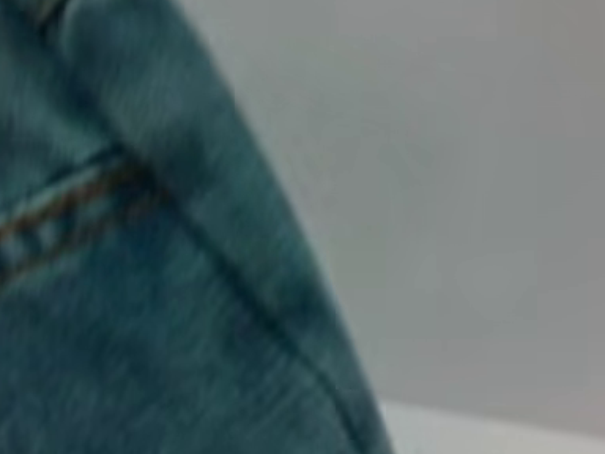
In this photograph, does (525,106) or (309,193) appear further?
(309,193)

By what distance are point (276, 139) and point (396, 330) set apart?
9.8 cm

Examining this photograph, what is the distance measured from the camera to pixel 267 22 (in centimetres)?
38.7

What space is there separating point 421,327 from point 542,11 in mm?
146

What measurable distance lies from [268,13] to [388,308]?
0.136 metres

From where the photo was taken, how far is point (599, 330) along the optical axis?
0.368 meters

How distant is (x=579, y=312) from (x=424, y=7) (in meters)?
0.128

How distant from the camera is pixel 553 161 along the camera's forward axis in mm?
347

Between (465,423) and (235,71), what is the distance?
0.183 meters

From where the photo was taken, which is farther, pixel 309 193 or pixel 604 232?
pixel 309 193

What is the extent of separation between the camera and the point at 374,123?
37.9 cm

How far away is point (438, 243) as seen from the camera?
387mm

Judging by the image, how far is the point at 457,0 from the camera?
34.1cm

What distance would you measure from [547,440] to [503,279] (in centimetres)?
7.7

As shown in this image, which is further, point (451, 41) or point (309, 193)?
point (309, 193)

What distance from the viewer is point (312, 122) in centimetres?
39.4

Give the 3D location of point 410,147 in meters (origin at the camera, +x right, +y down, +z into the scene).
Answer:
(0.042, -0.031, 0.375)

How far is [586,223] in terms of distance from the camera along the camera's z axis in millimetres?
351

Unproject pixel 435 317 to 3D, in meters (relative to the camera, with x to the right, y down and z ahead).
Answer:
(0.056, 0.038, 0.405)

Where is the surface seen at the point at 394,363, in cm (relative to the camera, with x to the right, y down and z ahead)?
(4.1, 6.1, 43.0)

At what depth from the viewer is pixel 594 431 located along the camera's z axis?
39.1 centimetres
